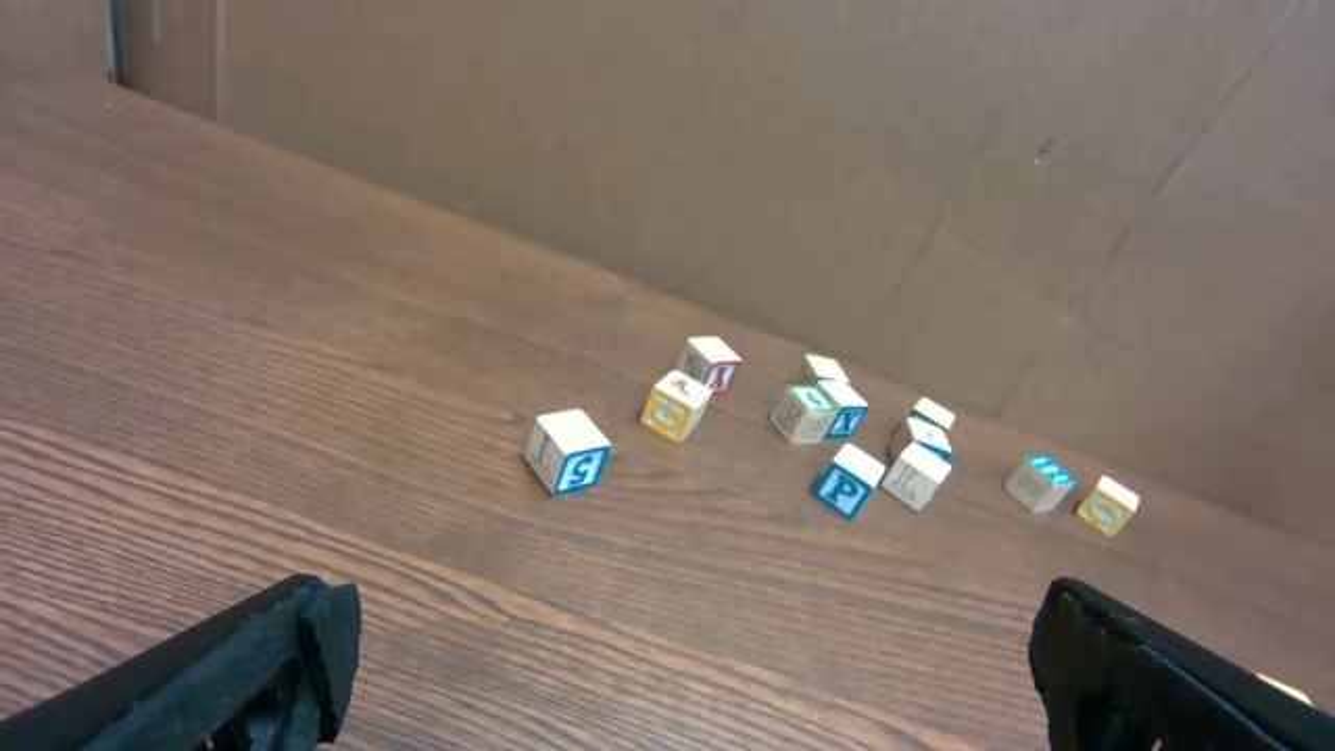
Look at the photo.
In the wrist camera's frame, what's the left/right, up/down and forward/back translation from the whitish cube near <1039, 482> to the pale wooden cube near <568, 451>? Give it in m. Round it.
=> Left by 0.33 m, up by 0.04 m and back by 0.17 m.
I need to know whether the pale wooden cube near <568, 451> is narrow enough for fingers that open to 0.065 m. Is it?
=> Yes.
